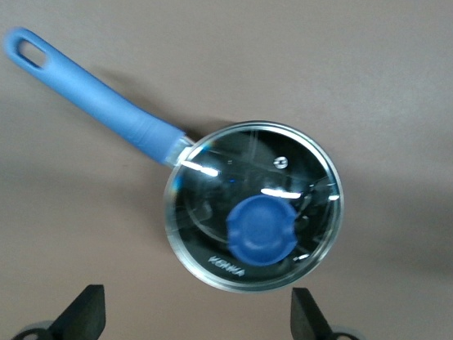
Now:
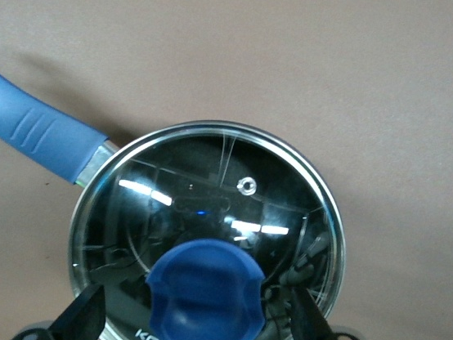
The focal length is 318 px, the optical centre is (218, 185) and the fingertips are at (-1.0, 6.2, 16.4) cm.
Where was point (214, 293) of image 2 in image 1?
[266, 226]
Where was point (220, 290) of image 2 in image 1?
[271, 224]
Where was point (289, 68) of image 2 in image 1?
[300, 75]
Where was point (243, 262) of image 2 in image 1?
[284, 206]
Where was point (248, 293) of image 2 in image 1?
[287, 224]
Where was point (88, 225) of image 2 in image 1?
[177, 193]
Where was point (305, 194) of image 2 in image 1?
[316, 167]
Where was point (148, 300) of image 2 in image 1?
[217, 238]
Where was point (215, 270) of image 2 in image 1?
[268, 212]
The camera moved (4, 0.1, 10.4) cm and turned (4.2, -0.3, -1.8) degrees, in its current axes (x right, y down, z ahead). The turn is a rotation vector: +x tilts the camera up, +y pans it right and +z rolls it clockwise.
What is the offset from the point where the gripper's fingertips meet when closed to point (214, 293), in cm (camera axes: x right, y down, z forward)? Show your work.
In image 1: (266, 226)
Lens distortion: small
Without the rotation = (266, 226) rotated by (-4.2, 0.3, 1.8) degrees = (267, 252)
Shift in x = 267 − 214 = 53 px
Pixels from centre = 267 − 218 = 49 px
Depth = (focal length × move right − pixels from centre × move ahead) ÷ shift = (318 × 4 − 49 × 10.4) ÷ 53 = (1272 − 509.6) ÷ 53 = 762.4 ÷ 53 = 14.4 cm
Right of the camera = (x − centre x) × depth ÷ focal length = (214 − 218) × 14.4 ÷ 318 = -0.2 cm
Down from the camera = (y − centre y) × depth ÷ focal length = (293 − 185) × 14.4 ÷ 318 = 4.9 cm
Offset = (right, down, depth) − fingertips = (-0.2, 4.9, 14.4) − (-1.0, 6.2, 16.4) = (0.8, -1.3, -2.0) cm
Between the fingers? maybe
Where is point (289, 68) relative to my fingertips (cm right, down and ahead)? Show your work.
In image 1: (300, 75)
Lens distortion: small
Without the rotation = (300, 75) rotated by (-4.2, 0.3, 1.8) degrees = (303, 103)
Shift in y = 103 − 68 = 35 px
Pixels from centre = 103 − 185 = -82 px
Depth = (focal length × move down − pixels from centre × move ahead) ÷ shift = (318 × 0.1 − (-82) × 10.4) ÷ 35 = (31.8 − (-852.8)) ÷ 35 = 884.6 ÷ 35 = 25.3 cm
Right of the camera = (x − centre x) × depth ÷ focal length = (289 − 218) × 25.3 ÷ 318 = 5.6 cm
Down from the camera = (y − centre y) × depth ÷ focal length = (68 − 185) × 25.3 ÷ 318 = -9.3 cm
Offset = (right, down, depth) − fingertips = (5.6, -9.3, 25.3) − (-1.0, 6.2, 16.4) = (6.6, -15.5, 8.9) cm
Between the fingers? no
